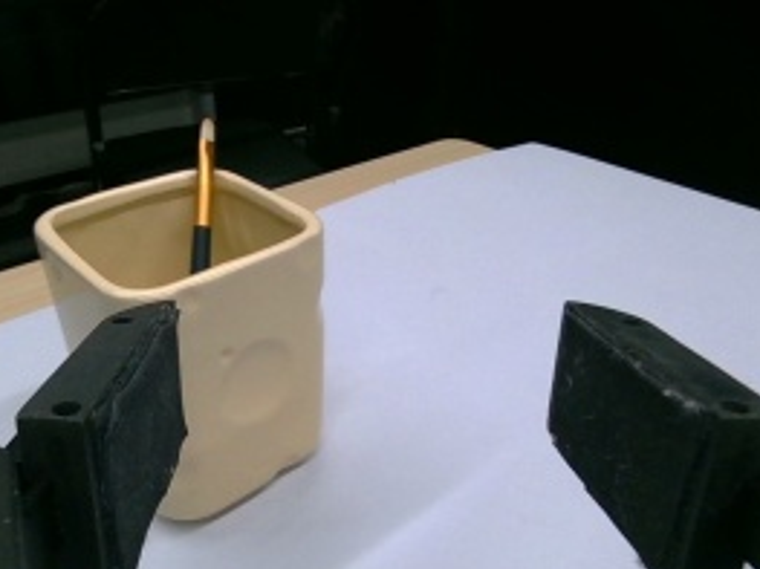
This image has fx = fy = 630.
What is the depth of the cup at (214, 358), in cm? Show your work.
Actual size: about 13.1 cm
Opposite edges: (161, 177), (254, 493)
Size in the image = sqrt((254 - 161)^2 + (493 - 177)^2) = 329 px
Depth = focal length * actual size / size in the image = 630 * 13.1 / 329 = 25.1 cm
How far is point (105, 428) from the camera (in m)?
0.073
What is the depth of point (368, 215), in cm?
47.6
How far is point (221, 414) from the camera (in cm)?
21.6
